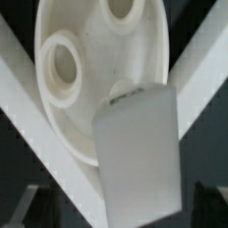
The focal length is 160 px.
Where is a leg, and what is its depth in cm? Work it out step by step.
Pixel: (137, 153)
Edge pixels: (97, 158), (178, 153)
Apparent size = √((178 - 97)² + (158 - 153)²) = 81 px
Real size ≈ 3.6 cm
Depth = focal length × real size / apparent size = 160 × 3.6 / 81 = 7.1 cm
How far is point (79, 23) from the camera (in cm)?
13.7
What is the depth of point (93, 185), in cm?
15.2
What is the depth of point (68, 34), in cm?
12.8
